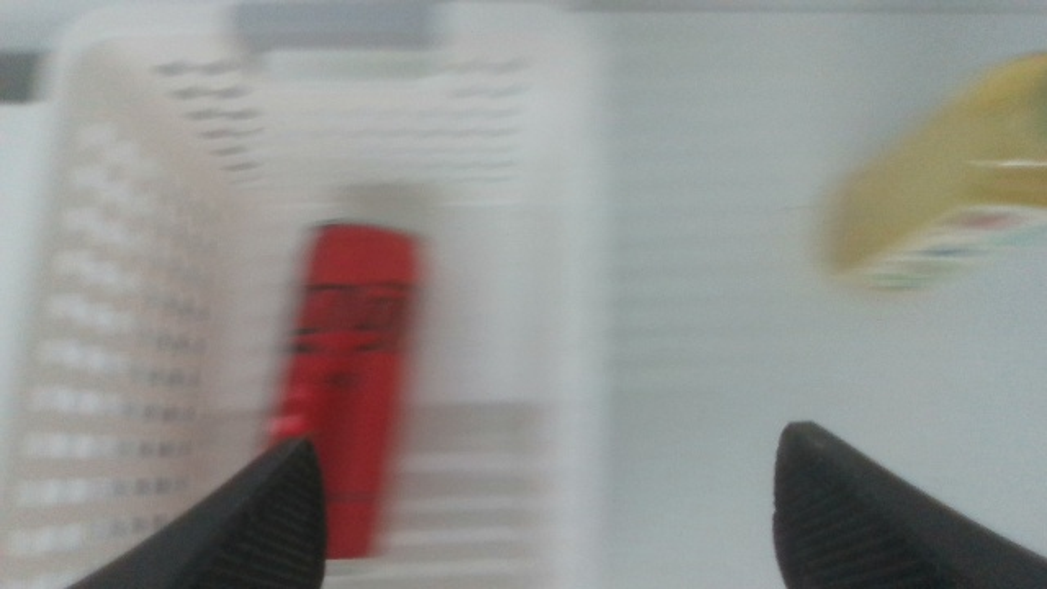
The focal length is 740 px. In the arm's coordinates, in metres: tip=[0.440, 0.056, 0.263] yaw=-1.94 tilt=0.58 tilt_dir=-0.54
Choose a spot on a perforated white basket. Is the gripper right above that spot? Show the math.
Perforated white basket: at (416, 128)
Spot straight below the gripper: (488, 462)
Gap right in the picture ~ -0.029 m
Gap up in the picture ~ 0.137 m
Picture right, in the arm's axes = (cos(yaw), sin(yaw)) = (cos(-1.94), sin(-1.94)) = (-0.361, -0.933)
Picture up, in the arm's axes = (-sin(yaw), cos(yaw)) = (0.933, -0.361)
Move = gap right * picture right + gap up * picture up = -0.029 * (-0.361, -0.933) + 0.137 * (0.933, -0.361) = (0.138, -0.022) m
Goal = tip + move = (0.440, 0.056) + (0.138, -0.022) = (0.578, 0.034) m
Length of the move = sqrt(0.138**2 + (-0.022)**2) = 0.140 m
Lined up (within 0.02 m)? 0.140 >= 0.02, so no
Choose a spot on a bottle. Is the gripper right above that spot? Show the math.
Bottle: at (943, 203)
Spot straight below the gripper: (488, 462)
Gap right in the picture ~ 0.182 m
Gap up in the picture ~ 0.097 m
Picture right, in the arm's axes = (cos(yaw), sin(yaw)) = (cos(-1.94), sin(-1.94)) = (-0.361, -0.933)
Picture up, in the arm's axes = (-sin(yaw), cos(yaw)) = (0.933, -0.361)
Move = gap right * picture right + gap up * picture up = 0.182 * (-0.361, -0.933) + 0.097 * (0.933, -0.361) = (0.025, -0.205) m
Goal = tip + move = (0.440, 0.056) + (0.025, -0.205) = (0.465, -0.149) m
Length of the move = sqrt(0.025**2 + (-0.205)**2) = 0.207 m
Lined up (within 0.02 m)? 0.207 >= 0.02, so no
